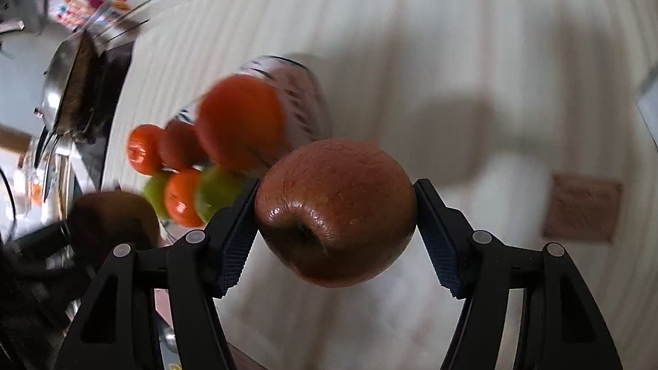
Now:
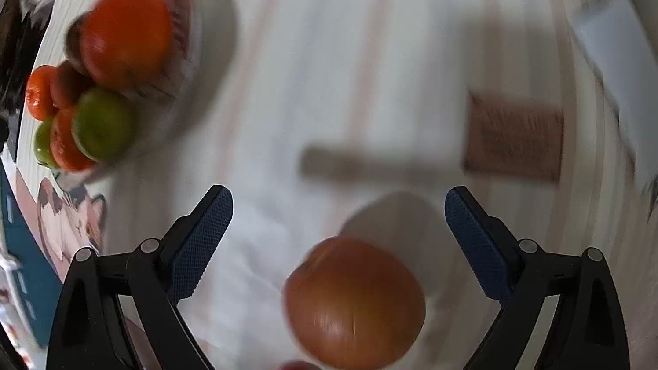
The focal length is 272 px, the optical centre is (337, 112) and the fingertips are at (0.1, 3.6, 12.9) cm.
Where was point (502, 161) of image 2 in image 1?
[571, 227]
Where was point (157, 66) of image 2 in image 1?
[281, 146]
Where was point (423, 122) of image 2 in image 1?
[514, 199]
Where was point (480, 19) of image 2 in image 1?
[562, 96]
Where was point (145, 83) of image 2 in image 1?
[267, 157]
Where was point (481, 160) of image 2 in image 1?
[555, 228]
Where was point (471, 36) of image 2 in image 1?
[555, 116]
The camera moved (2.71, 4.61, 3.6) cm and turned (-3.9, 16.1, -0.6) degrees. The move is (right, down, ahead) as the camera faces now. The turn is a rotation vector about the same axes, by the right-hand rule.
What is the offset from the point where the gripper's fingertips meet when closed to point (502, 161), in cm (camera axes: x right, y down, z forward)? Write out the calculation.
In image 1: (571, 227)
Lens distortion: too large to triangulate
Depth ≈ 14.1 cm
Right of the camera ≈ 9.9 cm
Down from the camera ≈ 2.9 cm
From the fingertips = (right, down, depth) - fingertips = (9.9, 2.9, 14.1) - (0.1, 3.6, 12.9) = (9.8, -0.7, 1.2) cm
Between the fingers? no
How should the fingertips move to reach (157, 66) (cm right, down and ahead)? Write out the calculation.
In image 1: (281, 146)
Lens distortion: too large to triangulate
Depth ≈ 16.1 cm
Right of the camera ≈ -12.8 cm
Down from the camera ≈ -3.3 cm
From the fingertips = (right, down, depth) - fingertips = (-12.8, -3.3, 16.1) - (0.1, 3.6, 12.9) = (-12.9, -6.9, 3.2) cm
Between the fingers? no
